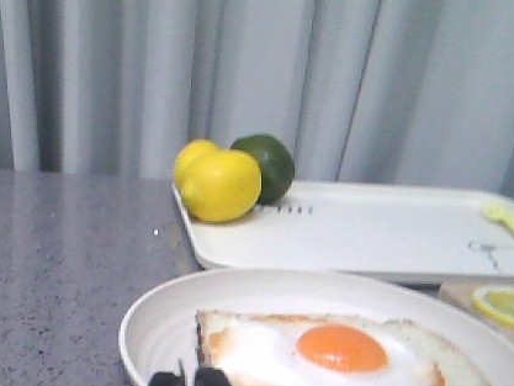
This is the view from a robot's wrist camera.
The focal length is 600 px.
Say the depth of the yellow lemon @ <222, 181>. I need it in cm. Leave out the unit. 52.7
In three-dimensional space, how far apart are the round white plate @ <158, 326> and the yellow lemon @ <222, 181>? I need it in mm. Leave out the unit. 232
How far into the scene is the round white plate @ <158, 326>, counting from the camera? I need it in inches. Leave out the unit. 12.9
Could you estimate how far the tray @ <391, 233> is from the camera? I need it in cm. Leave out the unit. 57.2
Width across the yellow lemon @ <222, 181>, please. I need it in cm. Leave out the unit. 7.3
